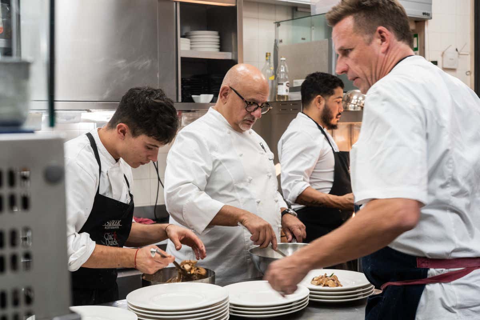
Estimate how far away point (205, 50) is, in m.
3.760
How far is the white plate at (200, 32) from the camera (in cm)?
374.7
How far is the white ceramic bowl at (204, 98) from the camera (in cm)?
365.4
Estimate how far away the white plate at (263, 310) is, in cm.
156.4
